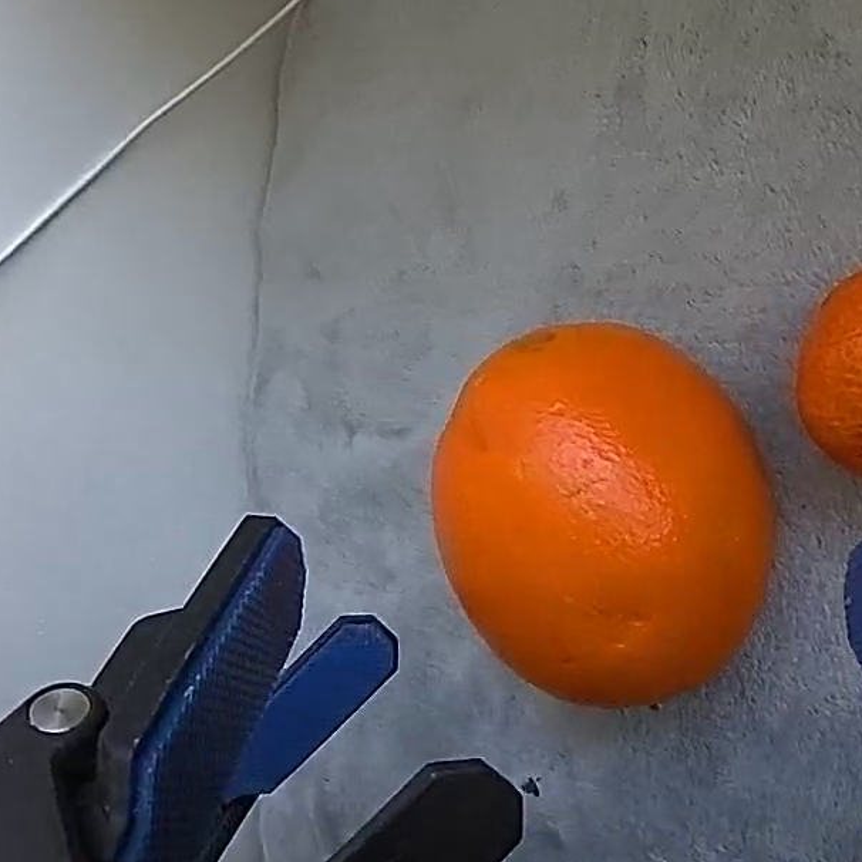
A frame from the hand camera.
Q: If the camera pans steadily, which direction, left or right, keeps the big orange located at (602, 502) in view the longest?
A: right
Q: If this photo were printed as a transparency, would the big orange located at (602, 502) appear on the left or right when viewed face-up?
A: right
